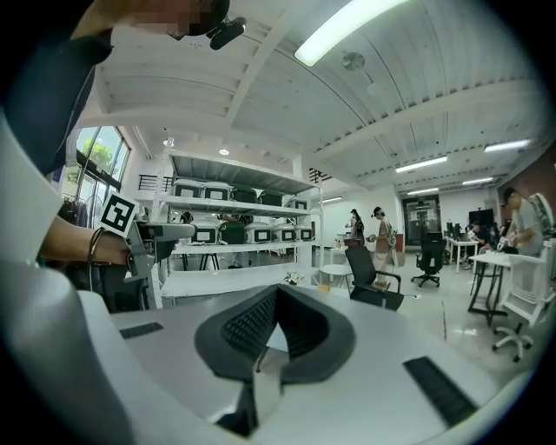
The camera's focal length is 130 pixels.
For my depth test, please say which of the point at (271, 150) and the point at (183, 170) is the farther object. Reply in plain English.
I'd go with the point at (271, 150).

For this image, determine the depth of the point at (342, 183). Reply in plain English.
Its depth is about 4.2 meters.

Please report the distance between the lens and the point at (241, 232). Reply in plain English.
Approximately 1.4 meters.

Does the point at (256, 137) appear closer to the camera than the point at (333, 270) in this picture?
no

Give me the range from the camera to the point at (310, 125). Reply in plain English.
Somewhere near 1.8 meters.

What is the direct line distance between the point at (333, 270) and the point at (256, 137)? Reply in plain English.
Just about 2.3 meters.

